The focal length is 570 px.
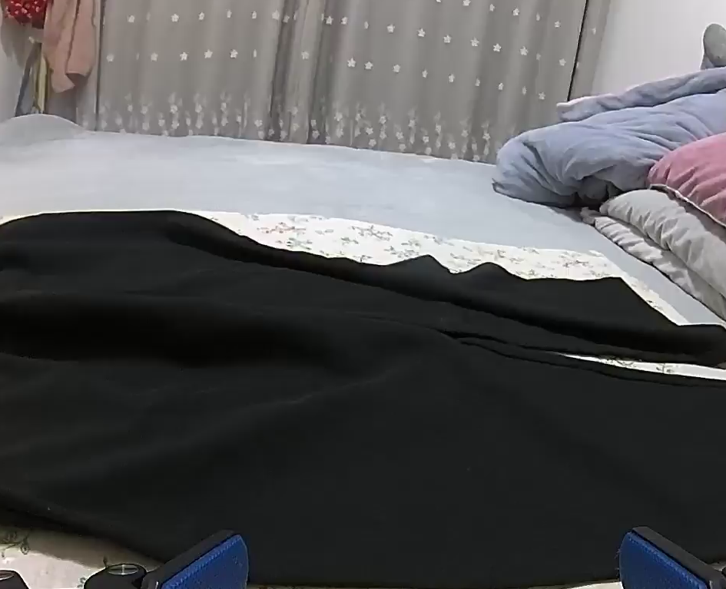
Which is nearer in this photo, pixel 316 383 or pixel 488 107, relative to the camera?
pixel 316 383

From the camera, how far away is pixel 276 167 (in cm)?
106.6

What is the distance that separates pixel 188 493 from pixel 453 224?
621mm

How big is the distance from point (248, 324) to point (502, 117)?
222.7 centimetres

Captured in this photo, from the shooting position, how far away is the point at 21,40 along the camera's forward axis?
197.7 cm

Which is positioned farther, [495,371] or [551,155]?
[551,155]

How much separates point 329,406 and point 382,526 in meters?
0.084

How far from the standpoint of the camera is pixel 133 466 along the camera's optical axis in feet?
0.799

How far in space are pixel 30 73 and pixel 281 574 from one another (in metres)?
2.551

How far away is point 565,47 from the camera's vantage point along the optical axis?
7.291ft

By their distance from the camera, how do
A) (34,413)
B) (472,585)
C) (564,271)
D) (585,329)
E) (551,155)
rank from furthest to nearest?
(551,155) → (564,271) → (585,329) → (34,413) → (472,585)

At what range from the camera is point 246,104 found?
2.239 metres

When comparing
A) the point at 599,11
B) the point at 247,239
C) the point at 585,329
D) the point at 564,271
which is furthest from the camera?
the point at 599,11

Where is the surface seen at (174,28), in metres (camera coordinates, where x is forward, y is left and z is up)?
(2.098, 0.790, 1.116)

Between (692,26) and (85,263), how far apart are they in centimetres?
198.2

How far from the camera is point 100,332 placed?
1.161 ft

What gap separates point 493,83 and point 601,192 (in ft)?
4.904

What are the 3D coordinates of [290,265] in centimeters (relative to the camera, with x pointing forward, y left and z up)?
(53.4, 6.8, 2.8)

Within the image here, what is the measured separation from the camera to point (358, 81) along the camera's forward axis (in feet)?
7.379

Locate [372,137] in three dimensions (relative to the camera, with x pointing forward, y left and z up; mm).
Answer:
(2340, -29, 657)

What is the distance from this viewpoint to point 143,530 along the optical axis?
212mm

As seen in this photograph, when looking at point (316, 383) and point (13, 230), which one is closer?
point (316, 383)

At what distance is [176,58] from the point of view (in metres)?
2.147
